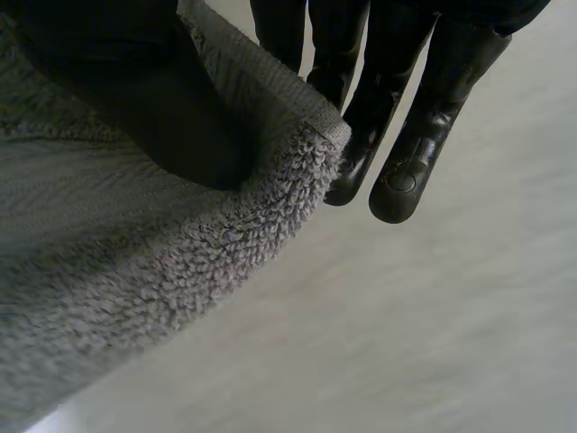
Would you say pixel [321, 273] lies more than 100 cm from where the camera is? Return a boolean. False
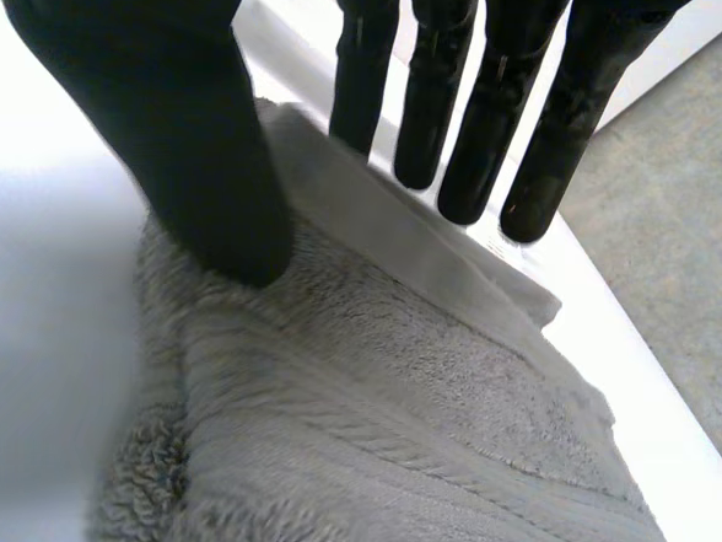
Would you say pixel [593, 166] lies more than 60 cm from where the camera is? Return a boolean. True
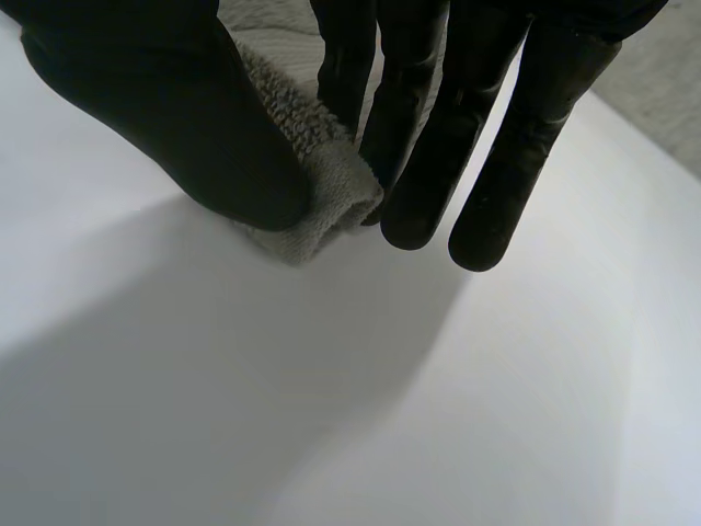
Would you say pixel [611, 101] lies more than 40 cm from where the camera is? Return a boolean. True
